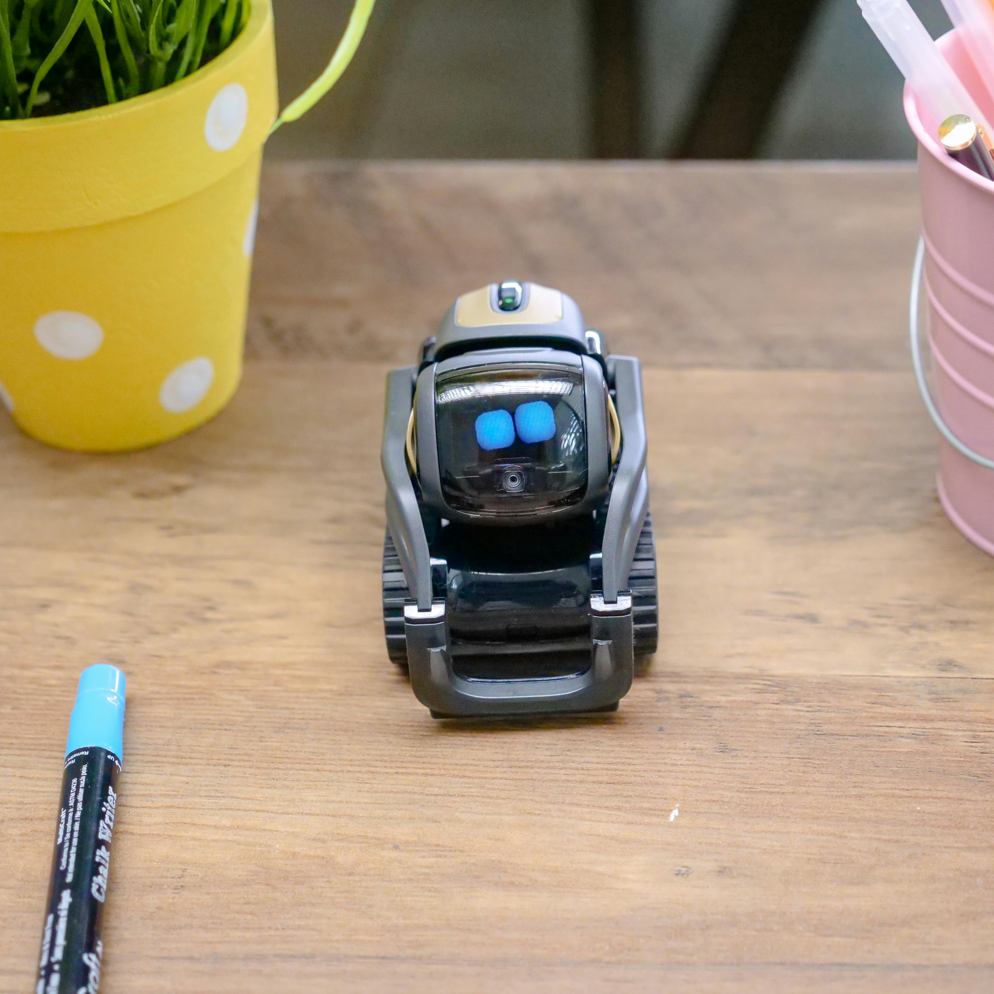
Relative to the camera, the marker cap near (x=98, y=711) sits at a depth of 16.7in.
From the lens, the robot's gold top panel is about 17.2in away.
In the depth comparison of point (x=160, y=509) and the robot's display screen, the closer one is the robot's display screen.
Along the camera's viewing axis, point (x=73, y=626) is 18.0in out.
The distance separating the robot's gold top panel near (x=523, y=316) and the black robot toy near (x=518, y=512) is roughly 1.9in.
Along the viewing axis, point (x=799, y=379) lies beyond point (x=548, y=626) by 3.6in.
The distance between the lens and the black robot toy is 16.6in.
